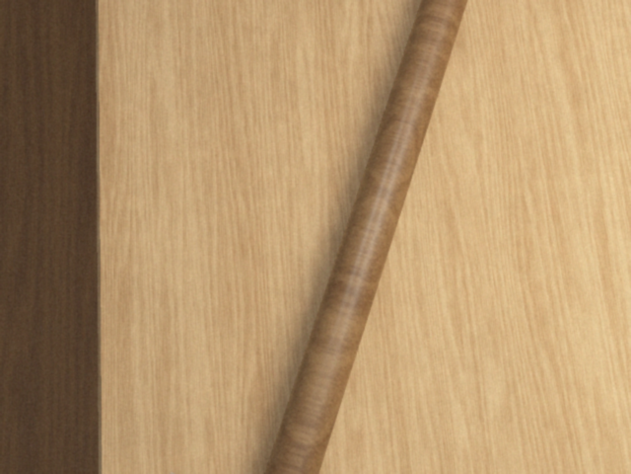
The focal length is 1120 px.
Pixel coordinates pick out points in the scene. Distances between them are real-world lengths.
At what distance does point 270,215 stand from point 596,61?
204 mm

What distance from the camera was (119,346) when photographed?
572 mm

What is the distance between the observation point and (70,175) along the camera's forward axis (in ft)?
4.316

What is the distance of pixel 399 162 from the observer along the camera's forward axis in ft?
1.904

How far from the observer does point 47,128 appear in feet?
4.386

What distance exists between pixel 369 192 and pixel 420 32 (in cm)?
9.9

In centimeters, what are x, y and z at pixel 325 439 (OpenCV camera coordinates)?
(0.5, 9.7, 53.5)

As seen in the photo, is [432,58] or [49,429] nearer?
[432,58]

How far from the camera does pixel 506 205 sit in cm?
59.8

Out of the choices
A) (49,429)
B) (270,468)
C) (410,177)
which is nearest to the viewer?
(270,468)

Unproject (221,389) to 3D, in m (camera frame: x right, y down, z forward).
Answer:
(-0.047, 0.077, 0.563)

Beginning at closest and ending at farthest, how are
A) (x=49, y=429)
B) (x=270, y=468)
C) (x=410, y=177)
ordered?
(x=270, y=468), (x=410, y=177), (x=49, y=429)

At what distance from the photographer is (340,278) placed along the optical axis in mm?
559

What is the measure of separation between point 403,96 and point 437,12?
0.055 metres

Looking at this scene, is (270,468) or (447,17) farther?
(447,17)

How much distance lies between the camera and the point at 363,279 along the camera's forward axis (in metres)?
0.558

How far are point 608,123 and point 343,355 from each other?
0.663 ft

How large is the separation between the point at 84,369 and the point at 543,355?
30.12 inches

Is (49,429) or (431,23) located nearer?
(431,23)

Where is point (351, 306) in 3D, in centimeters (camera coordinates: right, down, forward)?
(1.8, 3.4, 55.2)

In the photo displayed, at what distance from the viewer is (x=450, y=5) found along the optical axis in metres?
0.614

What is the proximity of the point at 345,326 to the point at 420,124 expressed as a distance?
118 mm

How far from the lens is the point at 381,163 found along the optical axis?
1.903 ft
